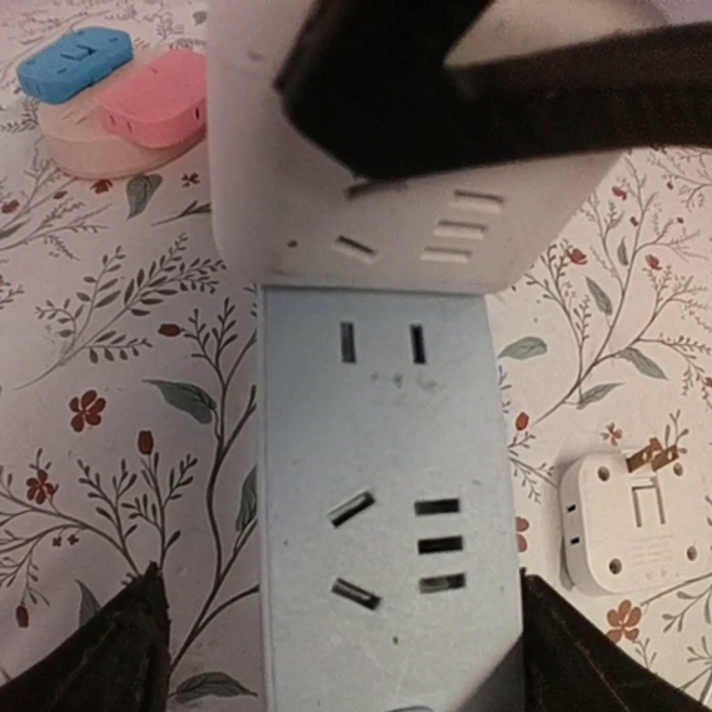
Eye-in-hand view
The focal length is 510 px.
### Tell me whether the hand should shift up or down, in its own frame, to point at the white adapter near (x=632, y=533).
Move down.

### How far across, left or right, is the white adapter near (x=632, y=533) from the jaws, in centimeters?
11.0 cm right, more or less.

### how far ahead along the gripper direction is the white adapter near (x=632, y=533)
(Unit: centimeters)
5.2 cm from the fingertips.

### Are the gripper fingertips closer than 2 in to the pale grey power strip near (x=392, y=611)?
yes

